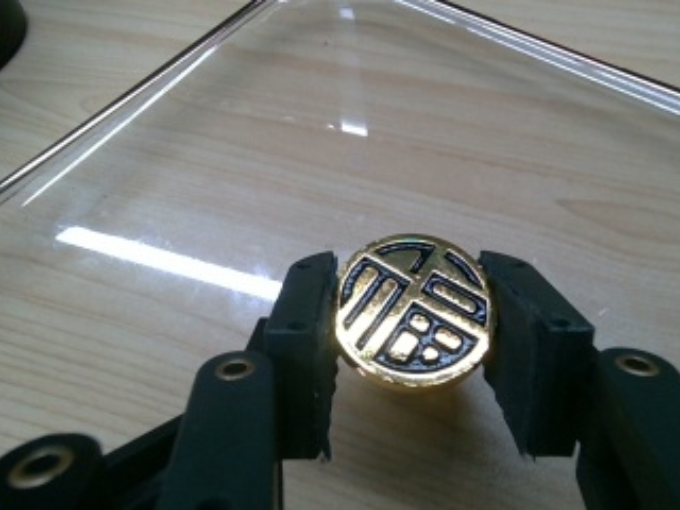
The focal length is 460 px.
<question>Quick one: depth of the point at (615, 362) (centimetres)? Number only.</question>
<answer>6</answer>
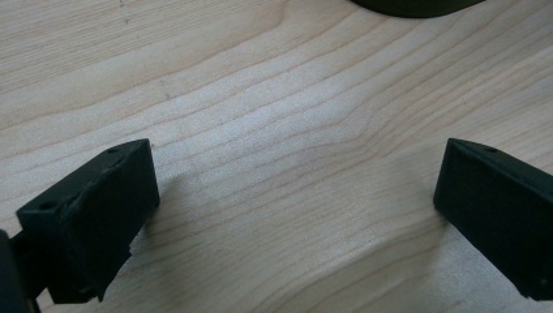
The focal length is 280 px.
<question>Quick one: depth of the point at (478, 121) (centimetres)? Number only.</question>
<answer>11</answer>
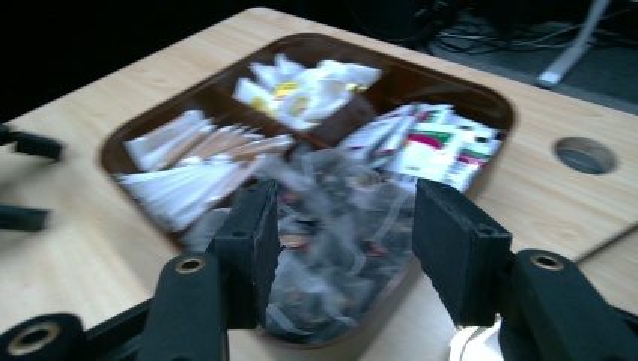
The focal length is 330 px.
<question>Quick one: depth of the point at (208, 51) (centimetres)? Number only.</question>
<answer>49</answer>
